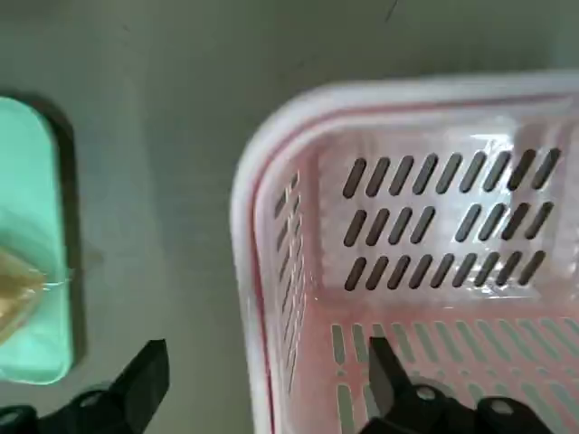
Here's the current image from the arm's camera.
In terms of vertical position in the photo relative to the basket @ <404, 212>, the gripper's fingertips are further down.
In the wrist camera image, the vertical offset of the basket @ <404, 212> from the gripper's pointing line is 0.045 m up.
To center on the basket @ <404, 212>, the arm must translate right.
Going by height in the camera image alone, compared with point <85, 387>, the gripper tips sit higher.
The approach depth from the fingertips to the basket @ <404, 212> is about 0.136 m.
